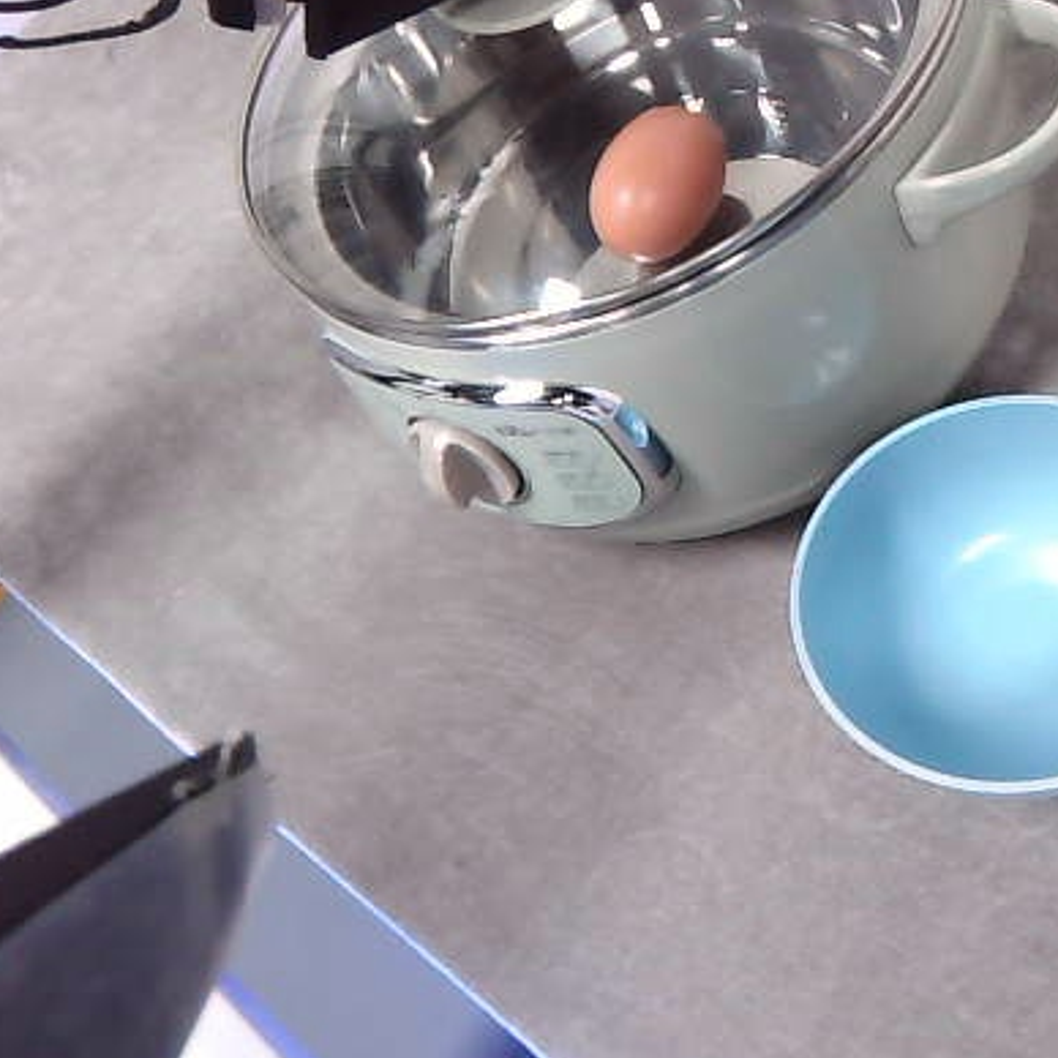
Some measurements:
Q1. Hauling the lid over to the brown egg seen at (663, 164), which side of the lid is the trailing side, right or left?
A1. left

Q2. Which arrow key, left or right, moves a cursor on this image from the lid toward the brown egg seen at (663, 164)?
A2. right

